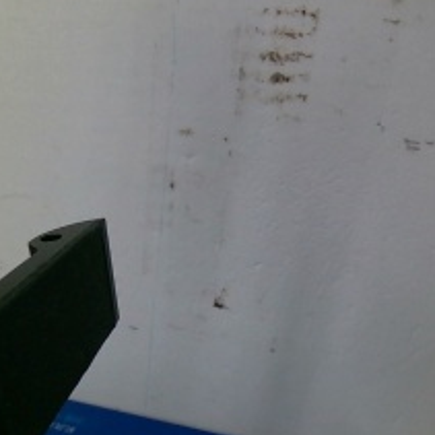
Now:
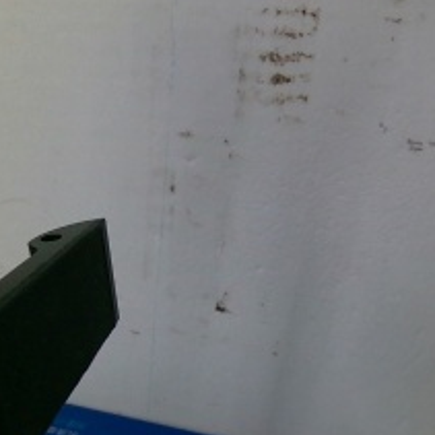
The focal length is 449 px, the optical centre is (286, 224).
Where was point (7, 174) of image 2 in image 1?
[8, 169]
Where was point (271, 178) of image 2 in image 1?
[269, 176]
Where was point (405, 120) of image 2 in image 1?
[402, 120]
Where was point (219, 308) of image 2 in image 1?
[217, 304]
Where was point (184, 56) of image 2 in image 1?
[185, 55]
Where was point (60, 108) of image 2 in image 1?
[62, 105]
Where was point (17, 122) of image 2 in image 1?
[19, 118]
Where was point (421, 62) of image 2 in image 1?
[419, 63]
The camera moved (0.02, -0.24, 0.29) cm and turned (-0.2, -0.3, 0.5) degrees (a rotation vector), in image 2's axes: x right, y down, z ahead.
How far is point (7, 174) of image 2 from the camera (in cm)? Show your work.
In image 1: (8, 169)
Lens distortion: small
Corrected for the turn = (8, 169) rotated by (0.2, 0.3, -0.5) degrees = (11, 170)
Disparity in x = 11 - 7 = 4 px, too small to triangulate
Estimated depth ≈ 26.8 cm
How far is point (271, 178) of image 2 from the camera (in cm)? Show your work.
In image 1: (269, 176)
Lens distortion: small
Corrected for the turn = (269, 176) rotated by (0.2, 0.3, -0.5) degrees = (271, 175)
Disparity in y = 175 - 178 = -3 px, too small to triangulate
Estimated depth ≈ 25.2 cm
